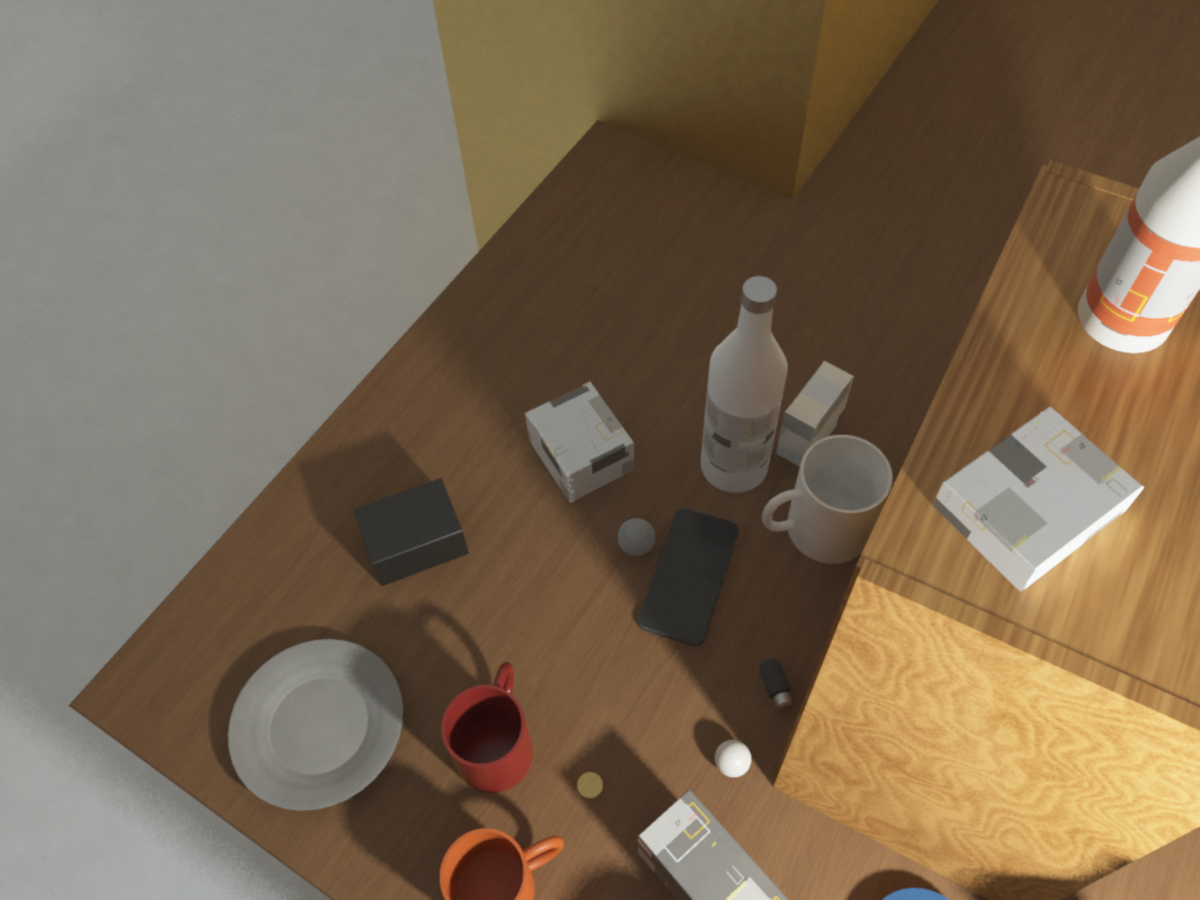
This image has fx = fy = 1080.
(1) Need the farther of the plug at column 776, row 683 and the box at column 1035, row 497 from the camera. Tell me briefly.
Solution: The plug is deeper.
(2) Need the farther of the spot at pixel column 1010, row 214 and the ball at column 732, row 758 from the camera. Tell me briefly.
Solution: The spot at pixel column 1010, row 214 is deeper.
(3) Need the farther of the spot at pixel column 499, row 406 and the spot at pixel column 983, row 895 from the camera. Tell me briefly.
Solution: The spot at pixel column 499, row 406 is deeper.
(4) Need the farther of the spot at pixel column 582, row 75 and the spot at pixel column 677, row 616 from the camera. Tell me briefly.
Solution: The spot at pixel column 582, row 75 is deeper.
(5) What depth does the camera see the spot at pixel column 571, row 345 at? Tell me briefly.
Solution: Depth: 1.320 meters.
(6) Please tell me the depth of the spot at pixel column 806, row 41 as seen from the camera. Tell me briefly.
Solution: The spot at pixel column 806, row 41 sits about 1.235 meters away.
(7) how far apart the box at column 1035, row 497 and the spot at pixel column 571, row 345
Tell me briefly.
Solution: roughly 0.765 meters
